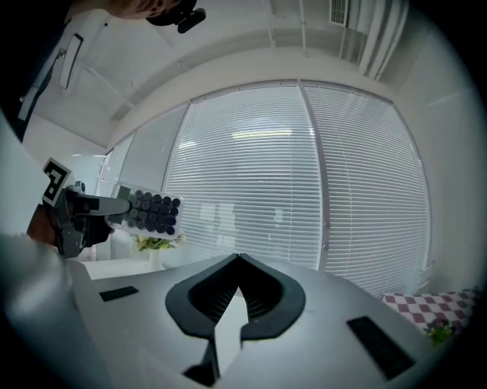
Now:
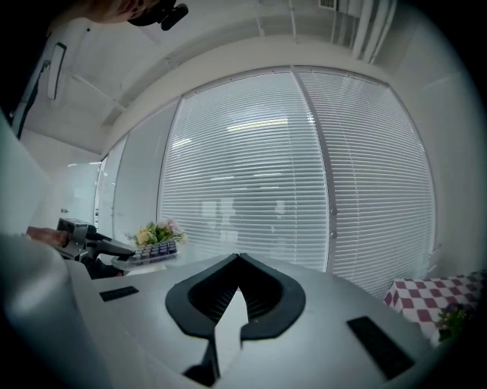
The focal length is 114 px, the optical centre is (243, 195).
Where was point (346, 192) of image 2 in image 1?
[341, 206]
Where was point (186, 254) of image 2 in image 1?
[184, 256]
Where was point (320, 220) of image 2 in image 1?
[314, 232]
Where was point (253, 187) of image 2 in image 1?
[252, 194]
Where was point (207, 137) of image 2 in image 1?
[212, 143]
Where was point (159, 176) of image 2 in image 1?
[163, 176]
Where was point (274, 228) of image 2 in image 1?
[270, 236]
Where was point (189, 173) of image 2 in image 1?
[192, 176]
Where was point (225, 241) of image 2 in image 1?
[222, 246]
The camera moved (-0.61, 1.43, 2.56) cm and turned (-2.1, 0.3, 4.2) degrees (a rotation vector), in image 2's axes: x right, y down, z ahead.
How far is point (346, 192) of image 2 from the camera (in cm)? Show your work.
In image 1: (341, 206)
Lens distortion: too large to triangulate
Depth by eye ≈ 42.7 cm
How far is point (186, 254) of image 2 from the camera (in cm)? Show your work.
In image 1: (184, 256)
Lens distortion: too large to triangulate
Depth by eye ≈ 61.6 cm
